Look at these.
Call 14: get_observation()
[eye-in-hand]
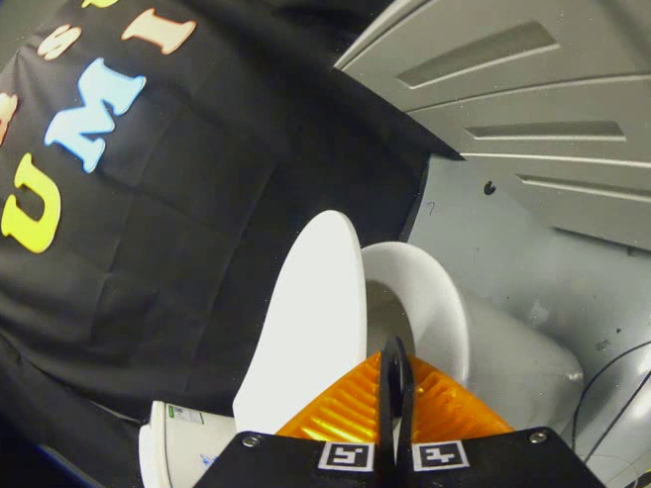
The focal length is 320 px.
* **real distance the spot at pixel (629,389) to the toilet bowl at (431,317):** 0.510 metres
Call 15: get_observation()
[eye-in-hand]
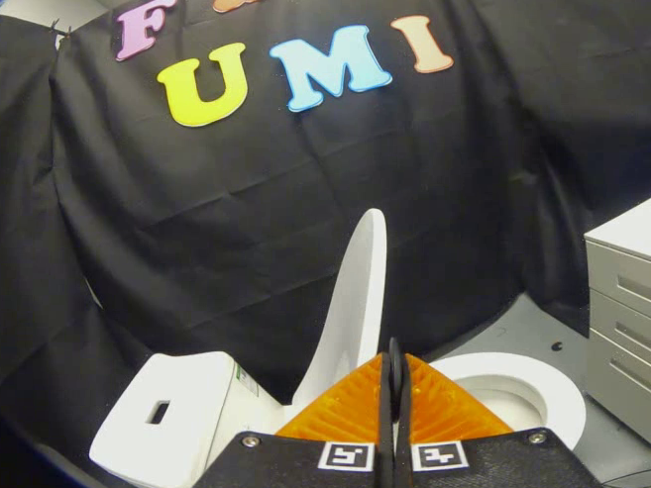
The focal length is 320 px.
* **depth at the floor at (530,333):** 1.026 metres
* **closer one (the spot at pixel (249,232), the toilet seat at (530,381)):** The toilet seat at (530,381)
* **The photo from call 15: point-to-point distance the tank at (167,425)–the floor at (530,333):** 1.218 metres
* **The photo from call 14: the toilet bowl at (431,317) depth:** 0.233 metres
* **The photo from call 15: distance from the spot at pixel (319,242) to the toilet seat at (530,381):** 0.791 metres
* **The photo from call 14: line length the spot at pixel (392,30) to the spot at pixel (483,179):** 0.817 metres
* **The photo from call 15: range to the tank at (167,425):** 0.325 metres
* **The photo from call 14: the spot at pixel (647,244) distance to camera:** 0.318 metres
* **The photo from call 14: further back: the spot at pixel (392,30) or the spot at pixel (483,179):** The spot at pixel (483,179)
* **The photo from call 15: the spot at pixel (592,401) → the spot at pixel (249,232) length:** 1.194 metres
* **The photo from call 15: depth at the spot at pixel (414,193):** 1.064 metres
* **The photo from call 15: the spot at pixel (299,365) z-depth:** 1.121 metres
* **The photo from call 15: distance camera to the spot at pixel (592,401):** 0.574 metres
